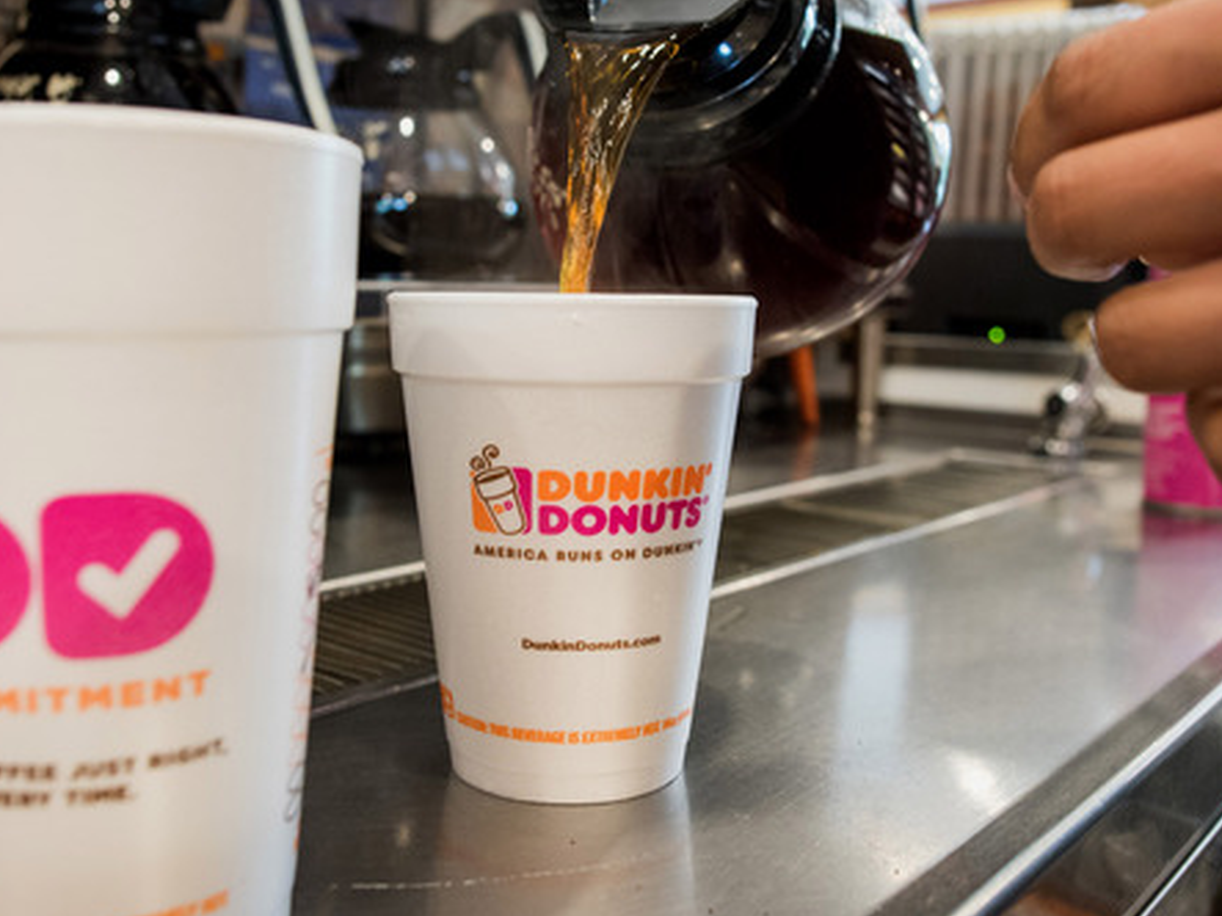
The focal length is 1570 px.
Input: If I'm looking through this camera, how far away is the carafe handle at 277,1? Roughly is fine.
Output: 0.70 m
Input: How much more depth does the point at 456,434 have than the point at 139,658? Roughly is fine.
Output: 0.09 m
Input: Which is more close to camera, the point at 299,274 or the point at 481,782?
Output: The point at 299,274
